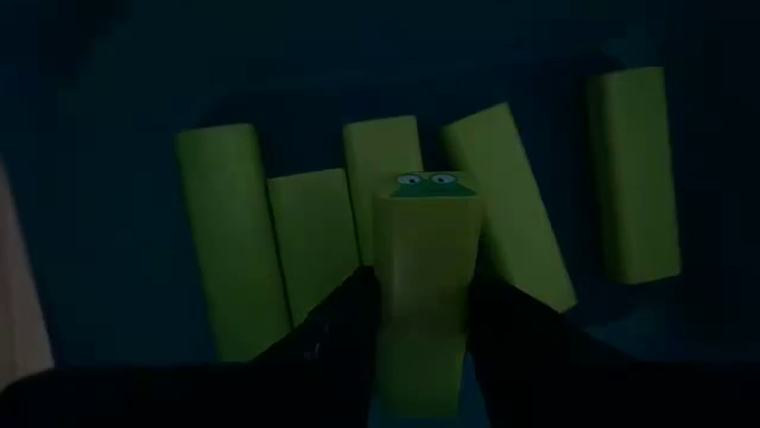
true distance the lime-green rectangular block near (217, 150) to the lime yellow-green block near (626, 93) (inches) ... 5
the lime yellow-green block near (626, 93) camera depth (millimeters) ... 133
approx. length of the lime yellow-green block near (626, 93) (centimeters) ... 8
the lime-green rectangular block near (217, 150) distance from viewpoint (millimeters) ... 115
